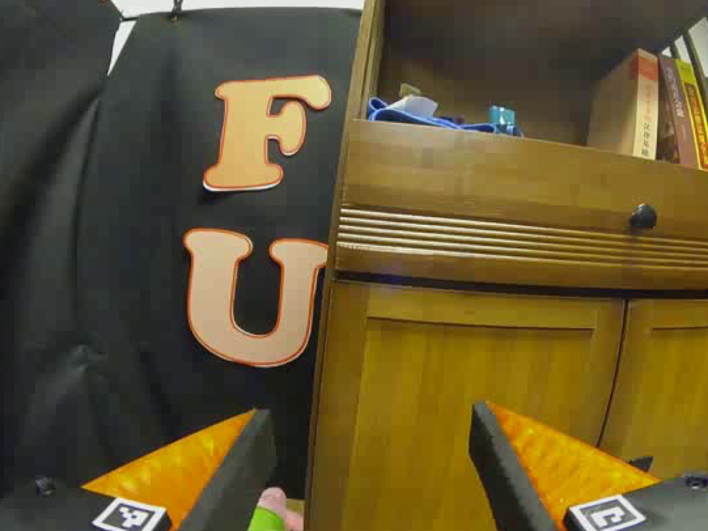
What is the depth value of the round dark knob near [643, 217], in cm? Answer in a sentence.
The round dark knob near [643, 217] lies at roughly 30.3 cm from the camera.
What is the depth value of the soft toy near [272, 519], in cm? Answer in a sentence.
The soft toy near [272, 519] lies at roughly 63.5 cm from the camera.
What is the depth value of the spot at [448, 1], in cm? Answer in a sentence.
The spot at [448, 1] lies at roughly 56.3 cm from the camera.
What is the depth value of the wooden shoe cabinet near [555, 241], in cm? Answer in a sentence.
The wooden shoe cabinet near [555, 241] lies at roughly 32.6 cm from the camera.
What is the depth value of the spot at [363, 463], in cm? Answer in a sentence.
The spot at [363, 463] lies at roughly 33.8 cm from the camera.
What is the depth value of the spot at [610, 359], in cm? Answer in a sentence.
The spot at [610, 359] lies at roughly 32.5 cm from the camera.
